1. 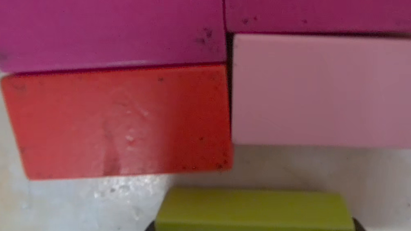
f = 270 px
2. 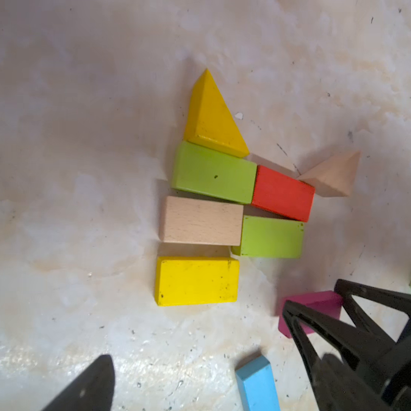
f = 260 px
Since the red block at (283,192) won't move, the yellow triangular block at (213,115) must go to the right in the image to meet it.
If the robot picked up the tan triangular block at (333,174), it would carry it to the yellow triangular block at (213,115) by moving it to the left in the frame.
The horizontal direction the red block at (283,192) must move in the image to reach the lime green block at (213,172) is left.
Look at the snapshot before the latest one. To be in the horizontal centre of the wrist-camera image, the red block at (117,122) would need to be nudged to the right.
